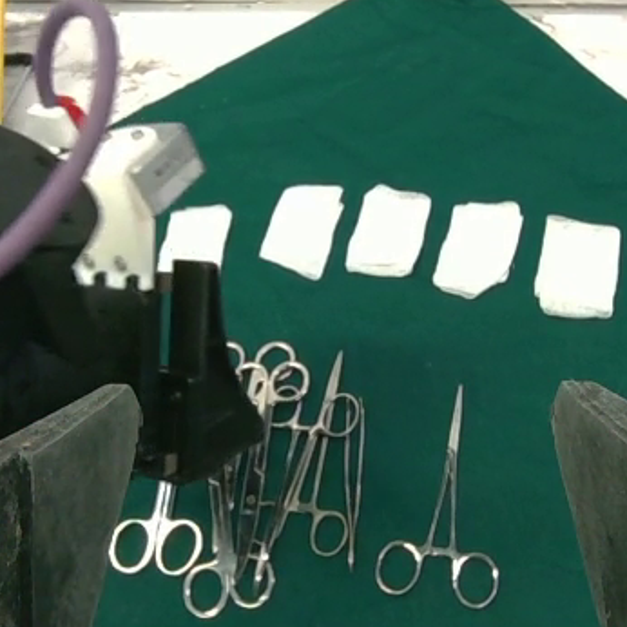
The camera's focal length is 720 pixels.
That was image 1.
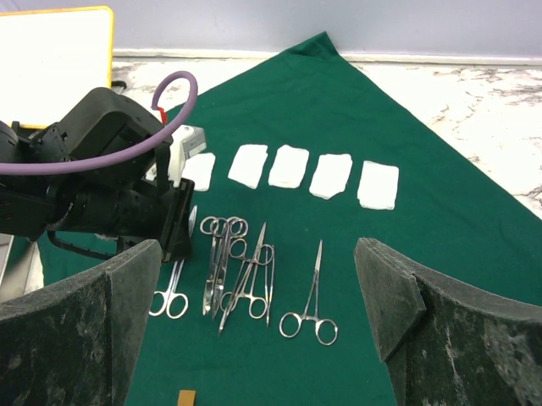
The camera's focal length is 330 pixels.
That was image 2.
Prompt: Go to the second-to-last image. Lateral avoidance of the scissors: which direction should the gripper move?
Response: Right

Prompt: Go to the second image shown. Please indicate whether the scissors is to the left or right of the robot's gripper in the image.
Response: Left

